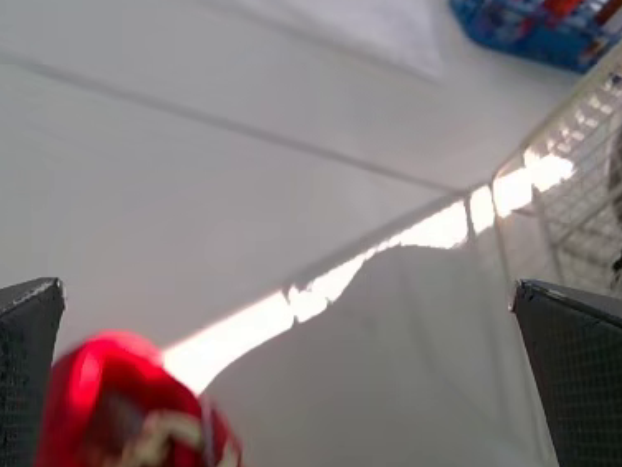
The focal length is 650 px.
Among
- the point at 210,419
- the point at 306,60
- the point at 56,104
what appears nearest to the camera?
the point at 210,419

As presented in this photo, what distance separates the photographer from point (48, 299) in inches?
3.56

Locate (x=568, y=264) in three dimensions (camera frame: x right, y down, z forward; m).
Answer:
(0.168, 0.021, 0.451)

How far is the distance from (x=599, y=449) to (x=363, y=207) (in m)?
0.32

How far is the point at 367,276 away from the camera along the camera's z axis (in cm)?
36.4

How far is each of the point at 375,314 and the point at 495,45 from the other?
1.188ft

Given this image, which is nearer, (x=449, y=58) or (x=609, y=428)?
(x=609, y=428)

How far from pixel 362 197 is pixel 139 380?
9.39 inches

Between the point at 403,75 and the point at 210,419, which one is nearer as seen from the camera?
the point at 210,419

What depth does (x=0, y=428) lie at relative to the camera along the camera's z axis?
71 millimetres

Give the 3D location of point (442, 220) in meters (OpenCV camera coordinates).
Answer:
(0.083, -0.008, 0.428)

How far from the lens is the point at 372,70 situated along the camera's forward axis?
1.640ft

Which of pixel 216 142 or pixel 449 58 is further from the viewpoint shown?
pixel 449 58

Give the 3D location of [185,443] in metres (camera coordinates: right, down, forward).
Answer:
(-0.037, 0.062, 0.187)

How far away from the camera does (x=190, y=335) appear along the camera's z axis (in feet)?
0.93

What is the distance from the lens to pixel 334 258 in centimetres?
36.0

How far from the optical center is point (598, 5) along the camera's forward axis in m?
0.62

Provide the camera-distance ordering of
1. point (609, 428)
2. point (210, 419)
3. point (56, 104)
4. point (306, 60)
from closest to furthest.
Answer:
point (609, 428)
point (210, 419)
point (56, 104)
point (306, 60)

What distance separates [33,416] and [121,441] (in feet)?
0.36

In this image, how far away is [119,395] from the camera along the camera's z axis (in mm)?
189

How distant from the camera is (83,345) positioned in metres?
0.19

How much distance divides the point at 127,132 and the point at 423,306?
0.617 feet

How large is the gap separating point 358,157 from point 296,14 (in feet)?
0.48
